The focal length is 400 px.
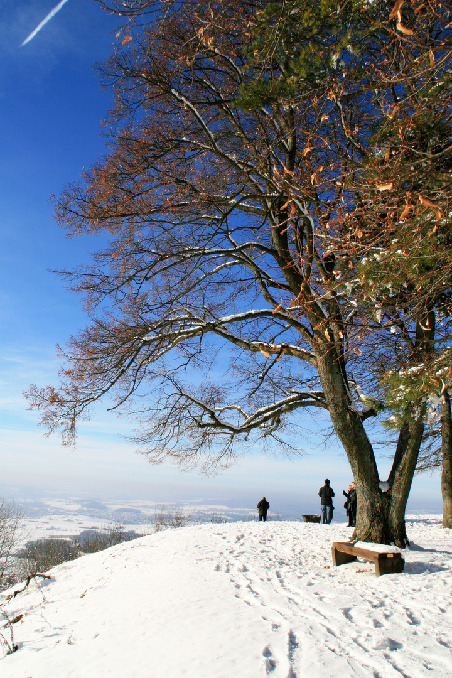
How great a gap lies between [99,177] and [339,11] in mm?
4647

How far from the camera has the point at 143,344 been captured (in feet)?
27.4

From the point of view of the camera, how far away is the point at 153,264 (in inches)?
306

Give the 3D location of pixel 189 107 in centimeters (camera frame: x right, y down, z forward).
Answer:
(-64, -405, 698)

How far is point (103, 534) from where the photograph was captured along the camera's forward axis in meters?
28.9

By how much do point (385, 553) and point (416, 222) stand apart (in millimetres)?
4558

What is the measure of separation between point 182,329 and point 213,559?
474 centimetres

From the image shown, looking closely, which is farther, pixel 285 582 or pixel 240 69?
pixel 240 69

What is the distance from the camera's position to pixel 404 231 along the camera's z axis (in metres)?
3.18

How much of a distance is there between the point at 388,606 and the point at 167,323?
6.16m

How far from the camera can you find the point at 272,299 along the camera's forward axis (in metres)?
8.64

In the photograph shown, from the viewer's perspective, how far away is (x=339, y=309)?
641 cm

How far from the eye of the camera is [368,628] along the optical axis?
11.8ft

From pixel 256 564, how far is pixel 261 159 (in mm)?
5784

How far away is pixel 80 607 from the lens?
5.00m

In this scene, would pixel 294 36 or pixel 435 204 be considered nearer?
pixel 435 204

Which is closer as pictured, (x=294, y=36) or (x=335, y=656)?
(x=335, y=656)

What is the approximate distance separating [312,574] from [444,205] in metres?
5.06

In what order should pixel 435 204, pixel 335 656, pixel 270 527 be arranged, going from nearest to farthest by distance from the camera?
pixel 435 204 → pixel 335 656 → pixel 270 527

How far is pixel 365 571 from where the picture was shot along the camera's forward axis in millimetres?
5777

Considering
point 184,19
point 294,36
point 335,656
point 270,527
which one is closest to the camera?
point 335,656

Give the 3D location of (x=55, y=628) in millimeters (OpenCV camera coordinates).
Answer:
(-1905, 3239, 4473)

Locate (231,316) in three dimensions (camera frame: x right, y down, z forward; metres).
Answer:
(0.12, -0.49, 8.84)
